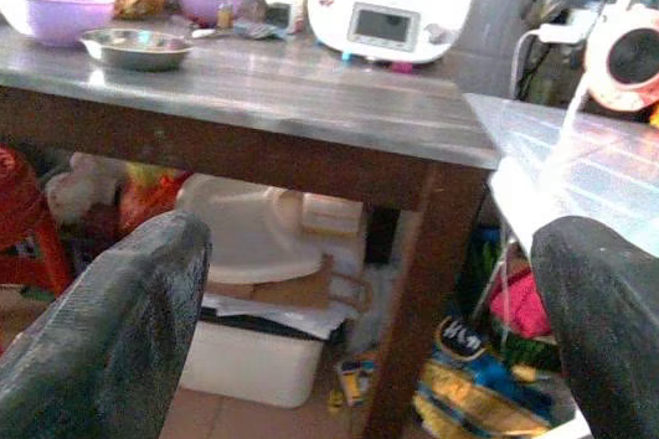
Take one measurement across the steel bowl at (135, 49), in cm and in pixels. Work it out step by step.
Actual span ≈ 11.9 cm
Edges: (85, 45), (186, 53)
Apparent span = √((186 - 85)² + (53 - 45)²) = 101 px
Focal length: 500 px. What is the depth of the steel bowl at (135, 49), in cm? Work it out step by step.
Depth = focal length · actual span / apparent span = 500 · 11.9 / 101 = 58.9 cm
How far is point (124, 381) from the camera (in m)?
0.064
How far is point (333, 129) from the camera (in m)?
0.523
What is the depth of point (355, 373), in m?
1.012
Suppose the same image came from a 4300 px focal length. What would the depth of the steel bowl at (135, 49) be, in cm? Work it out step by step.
Depth = focal length · actual span / apparent span = 4300 · 11.9 / 101 = 506.6 cm
